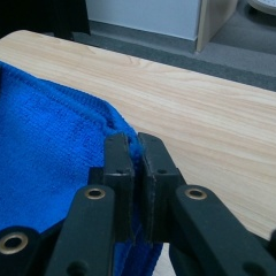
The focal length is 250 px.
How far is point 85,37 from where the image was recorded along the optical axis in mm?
1663

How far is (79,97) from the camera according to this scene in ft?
0.392

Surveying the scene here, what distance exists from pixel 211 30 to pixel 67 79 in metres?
1.343

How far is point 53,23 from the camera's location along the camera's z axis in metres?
1.251

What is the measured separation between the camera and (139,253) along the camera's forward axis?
87mm

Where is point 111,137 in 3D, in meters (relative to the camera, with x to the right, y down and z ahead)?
(-0.011, 0.000, 0.096)

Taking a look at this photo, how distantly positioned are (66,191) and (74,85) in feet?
0.878

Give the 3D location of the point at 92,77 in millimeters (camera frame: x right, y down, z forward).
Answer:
(-66, -87, 354)

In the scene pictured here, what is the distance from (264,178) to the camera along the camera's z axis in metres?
0.234

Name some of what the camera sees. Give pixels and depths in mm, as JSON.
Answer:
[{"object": "towel", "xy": [28, 167], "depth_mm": 116}]

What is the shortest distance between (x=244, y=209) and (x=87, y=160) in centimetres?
16.5

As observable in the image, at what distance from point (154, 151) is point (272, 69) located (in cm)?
141.6

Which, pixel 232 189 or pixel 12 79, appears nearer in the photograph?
pixel 12 79

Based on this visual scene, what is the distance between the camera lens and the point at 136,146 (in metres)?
0.095

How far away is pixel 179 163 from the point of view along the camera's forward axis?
248mm

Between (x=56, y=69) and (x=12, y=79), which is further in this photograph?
(x=56, y=69)

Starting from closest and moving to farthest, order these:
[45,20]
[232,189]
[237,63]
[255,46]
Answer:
[232,189], [45,20], [237,63], [255,46]

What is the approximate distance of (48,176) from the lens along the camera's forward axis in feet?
0.355
